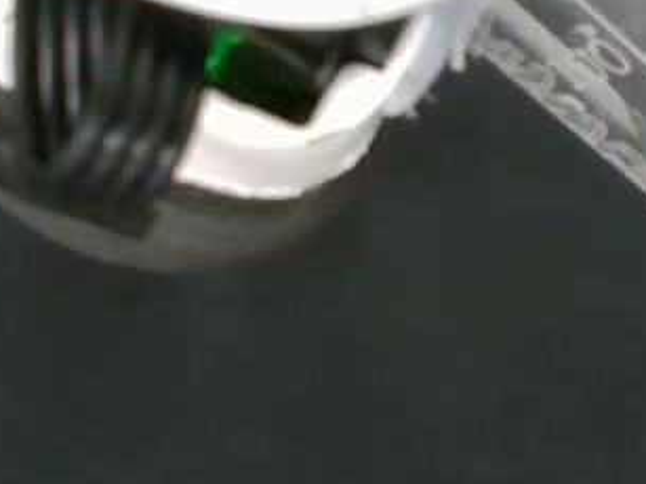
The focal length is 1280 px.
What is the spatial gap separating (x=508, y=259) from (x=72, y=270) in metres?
0.087

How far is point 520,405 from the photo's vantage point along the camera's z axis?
10.07 inches

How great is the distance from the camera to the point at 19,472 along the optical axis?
0.809 ft

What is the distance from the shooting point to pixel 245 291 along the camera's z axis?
0.840ft

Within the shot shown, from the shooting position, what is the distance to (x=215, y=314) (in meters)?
0.255

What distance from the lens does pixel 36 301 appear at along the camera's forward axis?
0.829 ft

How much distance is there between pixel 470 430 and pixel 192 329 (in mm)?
59

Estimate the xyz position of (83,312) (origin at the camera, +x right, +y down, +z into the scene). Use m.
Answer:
(-0.047, 0.014, 0.253)

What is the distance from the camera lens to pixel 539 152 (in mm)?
266

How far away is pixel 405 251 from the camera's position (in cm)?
26.0

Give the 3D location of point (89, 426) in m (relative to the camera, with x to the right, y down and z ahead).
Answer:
(-0.045, 0.036, 0.249)

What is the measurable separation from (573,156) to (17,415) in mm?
123

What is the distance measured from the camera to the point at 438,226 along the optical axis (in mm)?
261

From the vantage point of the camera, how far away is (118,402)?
0.821ft

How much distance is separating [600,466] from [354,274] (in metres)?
0.063

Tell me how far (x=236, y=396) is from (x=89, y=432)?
29 millimetres

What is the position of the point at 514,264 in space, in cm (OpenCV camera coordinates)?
(3.9, 0.5, 26.1)

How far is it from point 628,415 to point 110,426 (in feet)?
0.338
